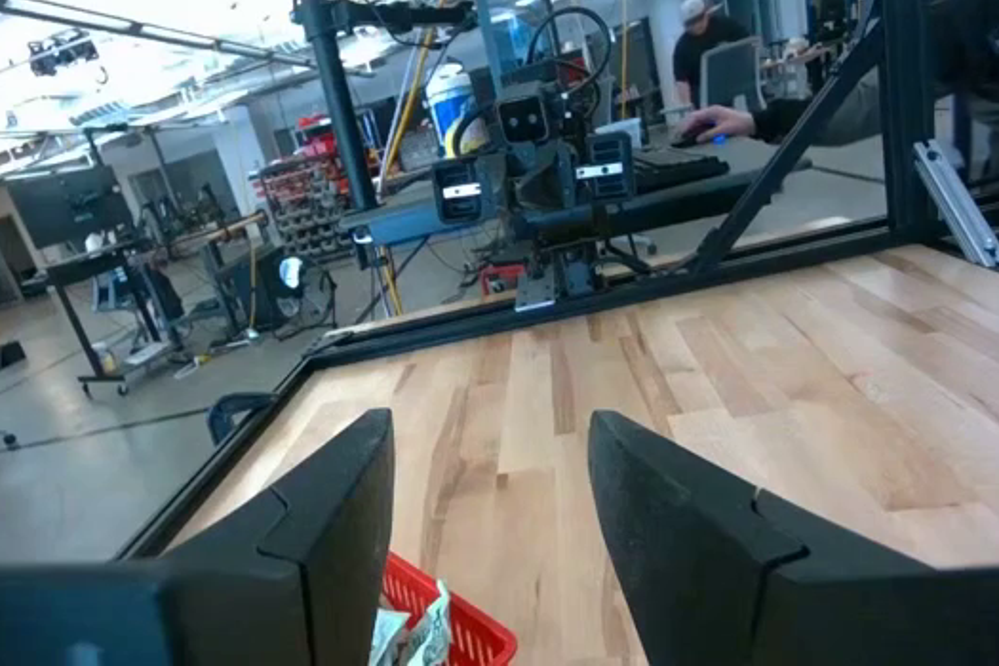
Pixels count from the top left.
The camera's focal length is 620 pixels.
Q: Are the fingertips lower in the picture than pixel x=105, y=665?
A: no
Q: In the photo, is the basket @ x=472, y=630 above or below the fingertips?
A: below
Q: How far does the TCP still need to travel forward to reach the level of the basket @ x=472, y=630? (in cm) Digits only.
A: 10.6
